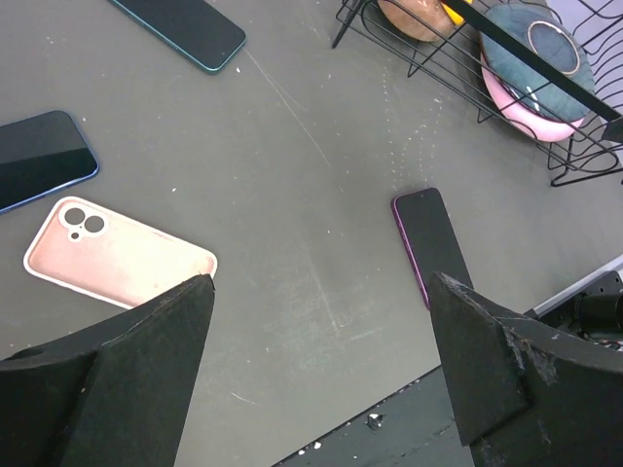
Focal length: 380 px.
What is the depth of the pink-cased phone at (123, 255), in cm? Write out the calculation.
True span ≈ 7.7 cm
Edge pixels: (105, 300), (137, 221)
Span in the image = √((137 − 105)² + (300 − 221)²) = 85 px
Distance = focal length × true span ÷ span in the image = 380 × 7.7 ÷ 85 = 34.4 cm
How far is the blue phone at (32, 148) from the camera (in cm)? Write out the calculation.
True span ≈ 7.0 cm
Edge pixels: (22, 121), (50, 192)
Span in the image = √((50 − 22)² + (192 − 121)²) = 76 px
Distance = focal length × true span ÷ span in the image = 380 × 7.0 ÷ 76 = 35.0 cm
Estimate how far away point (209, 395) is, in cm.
35.3
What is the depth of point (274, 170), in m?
0.421
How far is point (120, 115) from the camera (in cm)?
37.6
